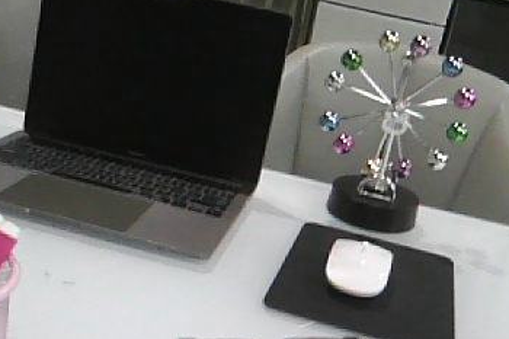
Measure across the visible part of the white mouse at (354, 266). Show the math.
Actual span ≈ 5.7 cm
Opposite edges: (328, 257), (387, 277)
Apparent span = √((387 − 328)² + (277 − 257)²) = 62 px
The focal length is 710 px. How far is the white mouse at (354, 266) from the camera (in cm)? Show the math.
Distance from the camera = focal length × actual span / apparent span = 710 × 5.7 / 62 = 65.3 cm
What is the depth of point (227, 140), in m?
0.837
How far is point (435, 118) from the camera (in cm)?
105.1
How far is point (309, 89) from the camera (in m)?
1.077
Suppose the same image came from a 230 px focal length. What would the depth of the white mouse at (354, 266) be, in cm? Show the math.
Distance from the camera = focal length × actual span / apparent span = 230 × 5.7 / 62 = 21.1 cm
